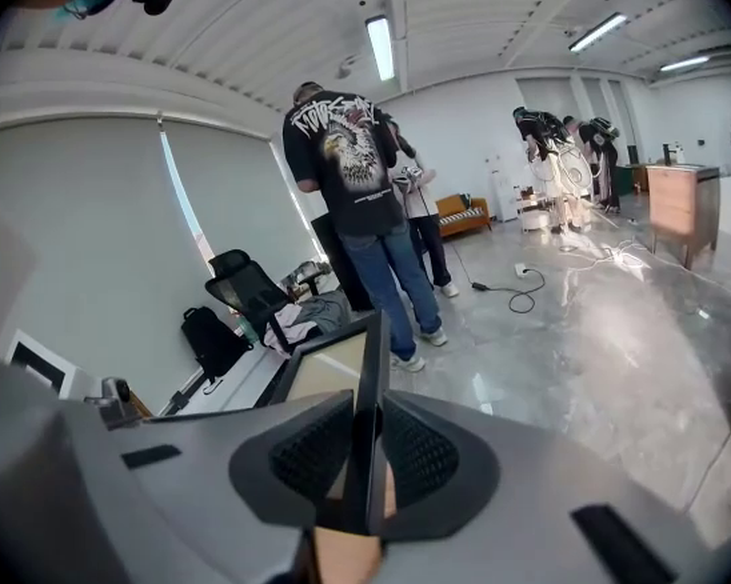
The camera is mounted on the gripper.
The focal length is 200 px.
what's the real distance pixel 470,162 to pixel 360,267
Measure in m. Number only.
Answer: 3.47
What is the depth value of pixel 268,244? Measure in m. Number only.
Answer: 2.19
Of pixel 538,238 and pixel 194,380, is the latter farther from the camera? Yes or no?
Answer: no
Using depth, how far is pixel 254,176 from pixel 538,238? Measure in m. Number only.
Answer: 3.65
